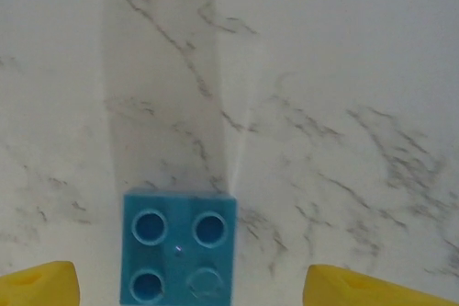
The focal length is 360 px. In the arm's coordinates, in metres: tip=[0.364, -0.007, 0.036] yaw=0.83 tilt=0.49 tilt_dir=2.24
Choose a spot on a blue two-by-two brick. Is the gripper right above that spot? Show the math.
Blue two-by-two brick: pixel (179, 249)
Where the gripper would land: (190, 277)
Offset right in the image ~ -0.003 m
Offset up in the image ~ 0.008 m
Image right, in the arm's axes = (cos(yaw), sin(yaw)) = (cos(0.83), sin(0.83)) = (0.675, 0.738)
Image up, in the arm's axes = (-sin(yaw), cos(yaw)) = (-0.738, 0.675)
Move = offset right * image right + offset up * image up = -0.003 * (0.675, 0.738) + 0.008 * (-0.738, 0.675) = (-0.008, 0.003) m
New position = tip + move = (0.364, -0.007) + (-0.008, 0.003) = (0.356, -0.004) m
Length of the move = sqrt((-0.008)**2 + 0.003**2) = 0.009 m
Lined up (within 0.02 m)? 0.009 < 0.02, so yes
